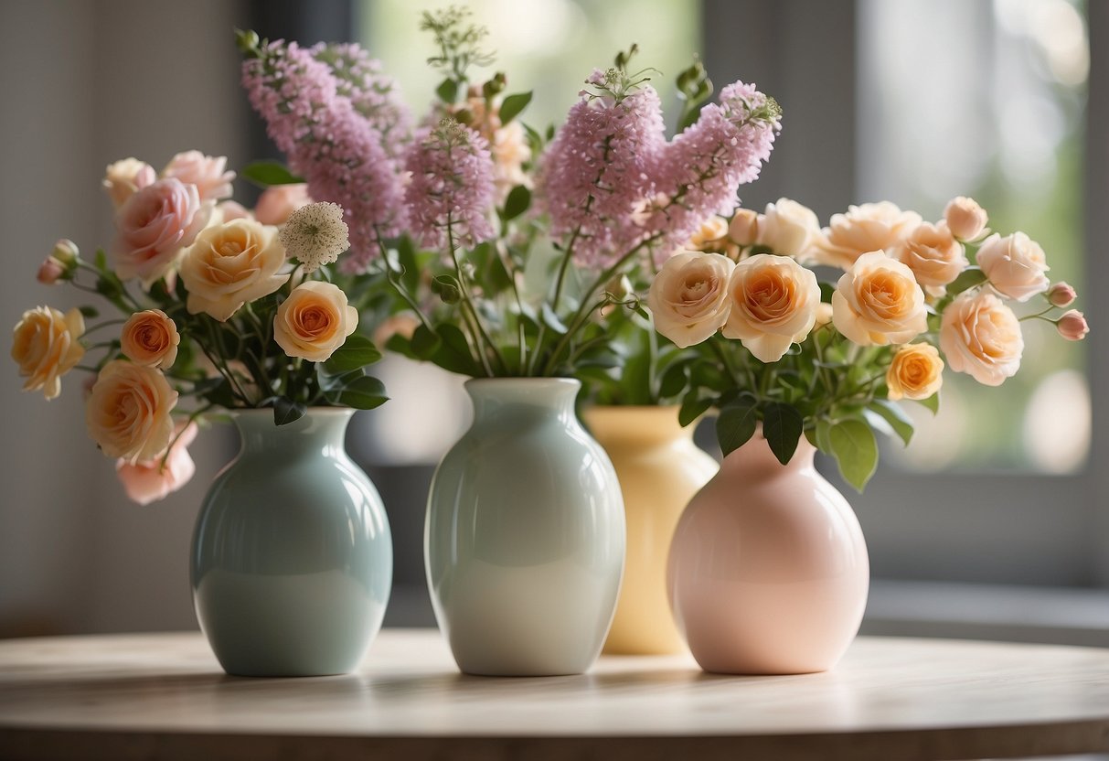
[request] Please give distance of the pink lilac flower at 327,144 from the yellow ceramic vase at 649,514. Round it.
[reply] Best guess: 0.4 m.
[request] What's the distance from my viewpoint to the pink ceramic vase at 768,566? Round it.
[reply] 1.3 m from the camera.
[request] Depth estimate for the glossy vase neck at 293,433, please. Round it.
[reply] 1.3 m from the camera.
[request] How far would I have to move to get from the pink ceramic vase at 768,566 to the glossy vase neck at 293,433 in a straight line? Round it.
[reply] roughly 0.3 m
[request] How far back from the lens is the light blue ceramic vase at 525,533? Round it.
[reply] Approximately 1.3 m.
